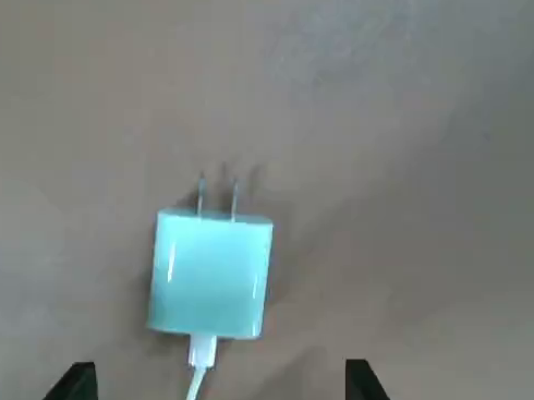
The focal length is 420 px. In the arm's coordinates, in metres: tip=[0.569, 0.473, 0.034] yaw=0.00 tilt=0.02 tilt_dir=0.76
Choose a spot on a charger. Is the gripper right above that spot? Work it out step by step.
Charger: at (210, 254)
Spot straight below the gripper: (227, 337)
Offset right in the picture ≈ -0.004 m
Offset up in the picture ≈ 0.042 m
Picture right, in the arm's axes = (cos(yaw), sin(yaw)) = (cos(0.00), sin(0.00)) = (1.000, 0.000)
Picture up, in the arm's axes = (-sin(yaw), cos(yaw)) = (0.000, 1.000)
Move = offset right * picture right + offset up * picture up = -0.004 * (1.000, 0.000) + 0.042 * (0.000, 1.000) = (-0.004, 0.042) m
Target = tip + move = (0.569, 0.473) + (-0.004, 0.042) = (0.565, 0.515) m
Distance to move = sqrt((-0.004)^2 + 0.042^2) = 0.042 m
Lined up (within 0.02 m)? 0.042 >= 0.02, so no
